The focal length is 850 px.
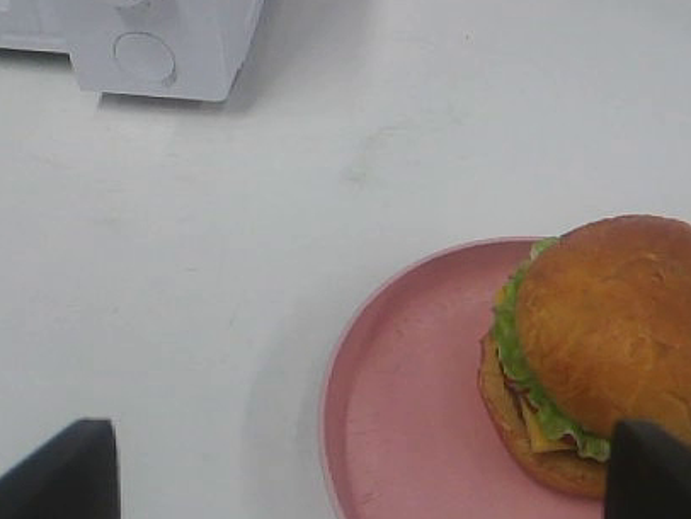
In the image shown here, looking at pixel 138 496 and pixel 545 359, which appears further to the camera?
pixel 138 496

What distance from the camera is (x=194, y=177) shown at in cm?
50.6

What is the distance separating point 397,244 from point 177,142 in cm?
15.7

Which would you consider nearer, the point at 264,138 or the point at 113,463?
the point at 113,463

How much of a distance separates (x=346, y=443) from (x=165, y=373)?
3.82 inches

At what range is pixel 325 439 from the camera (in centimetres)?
36.7

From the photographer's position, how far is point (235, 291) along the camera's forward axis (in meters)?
0.45

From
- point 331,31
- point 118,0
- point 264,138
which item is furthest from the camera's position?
point 331,31

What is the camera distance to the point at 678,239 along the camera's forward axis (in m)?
0.33

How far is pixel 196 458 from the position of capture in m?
0.39

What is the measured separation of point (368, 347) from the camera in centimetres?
41.0

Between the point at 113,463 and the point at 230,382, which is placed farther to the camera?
the point at 230,382

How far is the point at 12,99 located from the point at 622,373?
421 mm

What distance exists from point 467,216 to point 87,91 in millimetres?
247

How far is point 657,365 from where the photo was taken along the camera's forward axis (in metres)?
0.31

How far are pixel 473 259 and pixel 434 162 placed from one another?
10.3 cm

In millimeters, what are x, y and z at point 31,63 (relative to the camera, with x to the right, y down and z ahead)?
(-209, -131, 576)

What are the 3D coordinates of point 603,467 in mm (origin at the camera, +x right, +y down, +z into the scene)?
(105, 84, 345)

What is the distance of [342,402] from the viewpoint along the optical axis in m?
0.39

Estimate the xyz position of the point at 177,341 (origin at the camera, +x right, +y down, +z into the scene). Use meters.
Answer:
(-0.084, 0.041, 0.429)

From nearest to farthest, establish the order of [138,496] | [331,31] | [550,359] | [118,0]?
[550,359] < [138,496] < [118,0] < [331,31]

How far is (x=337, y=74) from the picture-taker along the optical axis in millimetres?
570

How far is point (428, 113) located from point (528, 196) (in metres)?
0.09
